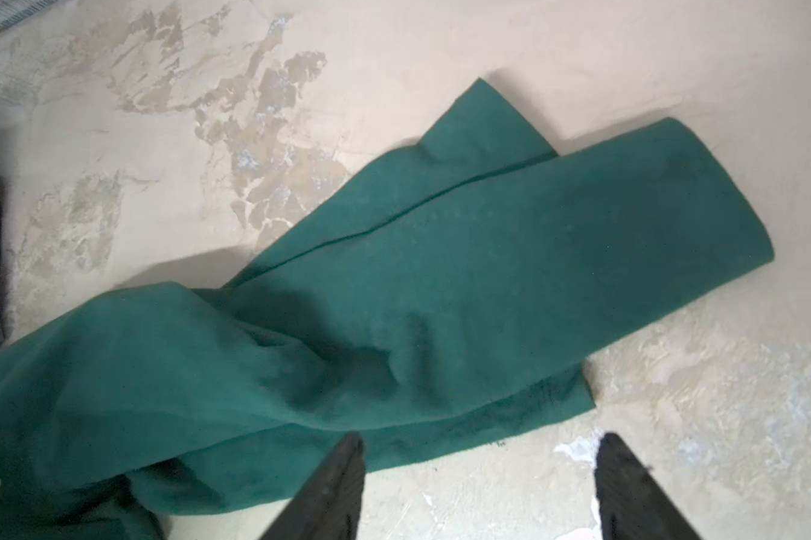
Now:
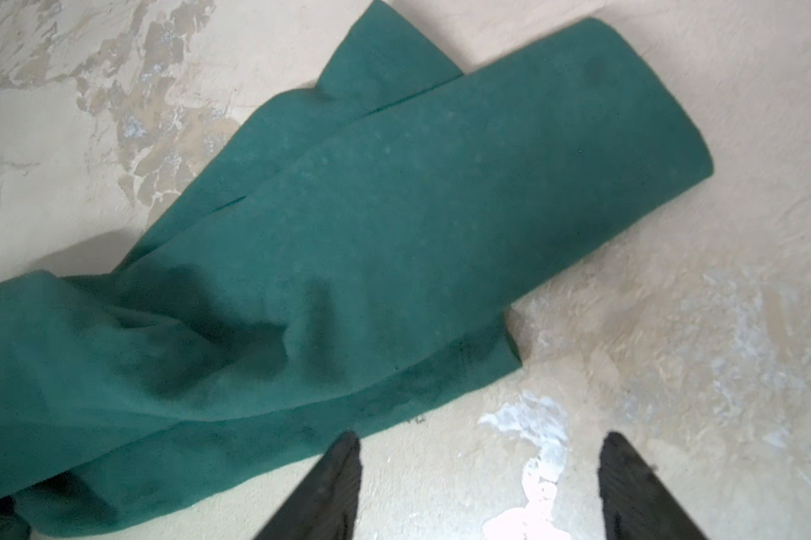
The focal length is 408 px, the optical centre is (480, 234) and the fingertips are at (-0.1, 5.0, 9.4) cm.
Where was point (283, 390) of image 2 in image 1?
[398, 410]
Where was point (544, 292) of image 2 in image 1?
[618, 344]
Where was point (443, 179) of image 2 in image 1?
[536, 242]
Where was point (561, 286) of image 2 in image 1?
[633, 341]
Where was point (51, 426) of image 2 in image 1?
[189, 419]
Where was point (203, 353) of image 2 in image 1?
[322, 370]
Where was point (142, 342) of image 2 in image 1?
[278, 359]
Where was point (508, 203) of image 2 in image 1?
[593, 269]
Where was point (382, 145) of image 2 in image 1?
[485, 209]
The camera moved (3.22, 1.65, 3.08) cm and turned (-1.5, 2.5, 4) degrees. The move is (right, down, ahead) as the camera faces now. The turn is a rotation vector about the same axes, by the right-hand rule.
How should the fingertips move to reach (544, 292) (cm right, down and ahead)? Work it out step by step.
Match in image 1: (618, 344)
Lens distortion: small
Corrected for the turn = (618, 344) rotated by (1.5, -2.5, -4) degrees = (604, 322)
Disparity in x = 604 − 544 = 60 px
Pixels from centre = 604 − 480 = 124 px
Depth = (focal length × move right − pixels from centre × move ahead) / disparity = (408 × 3.22 − 124 × 3.08) / 60 = (1313.76 − 381.92) / 60 = 931.84 / 60 = 15.5 cm
Right of the camera ≈ 2.4 cm
Down from the camera ≈ 2.0 cm
Offset = (right, down, depth) − fingertips = (2.4, 2.0, 15.5) − (-0.1, 5.0, 9.4) = (2.5, -3.0, 6.1) cm
Would closing now pinch that exact spot? no
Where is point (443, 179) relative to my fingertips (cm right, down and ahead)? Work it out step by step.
Match in image 1: (536, 242)
Lens distortion: small
Corrected for the turn = (536, 242) rotated by (1.5, -2.5, -4) degrees = (518, 228)
Disparity in x = 518 − 443 = 75 px
Pixels from centre = 518 − 480 = 38 px
Depth = (focal length × move right − pixels from centre × move ahead) / disparity = (408 × 3.22 − 38 × 3.08) / 75 = (1313.76 − 117.04) / 75 = 1196.72 / 75 = 16.0 cm
Right of the camera ≈ -1.5 cm
Down from the camera ≈ -2.0 cm
Offset = (right, down, depth) − fingertips = (-1.5, -2.0, 16.0) − (-0.1, 5.0, 9.4) = (-1.4, -7.0, 6.6) cm
Would closing now pinch that exact spot? no
